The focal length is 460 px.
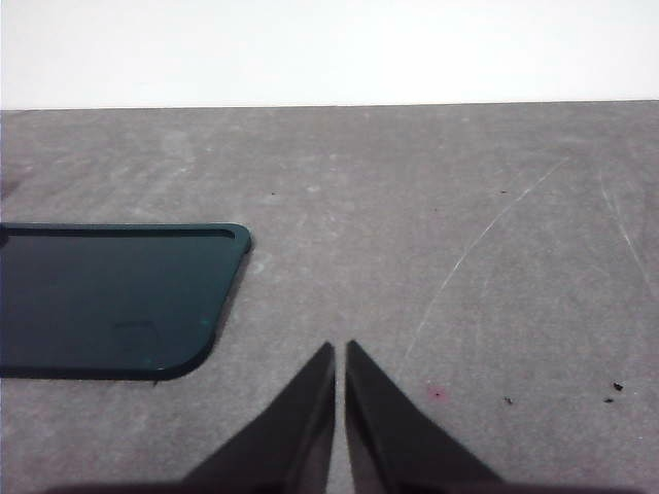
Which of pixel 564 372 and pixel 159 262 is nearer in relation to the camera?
pixel 564 372

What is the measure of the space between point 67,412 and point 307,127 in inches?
17.86

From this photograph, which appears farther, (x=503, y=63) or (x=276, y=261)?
(x=503, y=63)

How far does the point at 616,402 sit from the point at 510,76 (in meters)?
0.525

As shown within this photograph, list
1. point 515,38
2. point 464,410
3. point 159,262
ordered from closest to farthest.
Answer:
point 464,410 < point 159,262 < point 515,38

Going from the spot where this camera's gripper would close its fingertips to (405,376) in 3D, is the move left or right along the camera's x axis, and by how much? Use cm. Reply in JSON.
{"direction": "right", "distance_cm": 3.7}

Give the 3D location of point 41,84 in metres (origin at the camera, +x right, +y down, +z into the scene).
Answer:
(-0.437, -0.238, 0.687)

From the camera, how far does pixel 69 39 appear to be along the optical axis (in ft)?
2.137

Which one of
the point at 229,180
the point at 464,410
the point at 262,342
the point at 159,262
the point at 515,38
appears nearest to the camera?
the point at 464,410

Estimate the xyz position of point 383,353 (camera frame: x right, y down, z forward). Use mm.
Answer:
(27, 65, 278)

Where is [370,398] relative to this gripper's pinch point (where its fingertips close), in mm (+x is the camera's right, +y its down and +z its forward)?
(5, 0, -33)

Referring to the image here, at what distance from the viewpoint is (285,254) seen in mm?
369

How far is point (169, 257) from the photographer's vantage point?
14.27 inches

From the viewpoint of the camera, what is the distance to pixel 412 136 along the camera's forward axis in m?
0.579

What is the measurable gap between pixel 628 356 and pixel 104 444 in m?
0.289

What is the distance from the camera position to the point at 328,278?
1.119 feet

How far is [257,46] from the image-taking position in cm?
64.4

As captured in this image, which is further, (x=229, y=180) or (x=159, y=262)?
(x=229, y=180)

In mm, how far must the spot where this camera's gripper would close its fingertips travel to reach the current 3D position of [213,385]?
163

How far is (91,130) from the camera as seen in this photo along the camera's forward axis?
62.6cm

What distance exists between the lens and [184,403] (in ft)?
0.825

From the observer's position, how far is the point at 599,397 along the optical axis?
247 mm

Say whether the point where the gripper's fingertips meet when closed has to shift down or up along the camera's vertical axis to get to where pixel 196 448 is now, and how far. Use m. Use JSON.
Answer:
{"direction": "down", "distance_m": 0.070}

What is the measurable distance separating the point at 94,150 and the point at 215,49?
0.718ft

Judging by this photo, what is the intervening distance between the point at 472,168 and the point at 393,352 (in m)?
0.283

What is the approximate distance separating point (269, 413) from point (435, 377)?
19.3 cm

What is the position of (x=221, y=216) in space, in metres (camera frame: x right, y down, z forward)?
(-0.105, -0.027, 0.423)
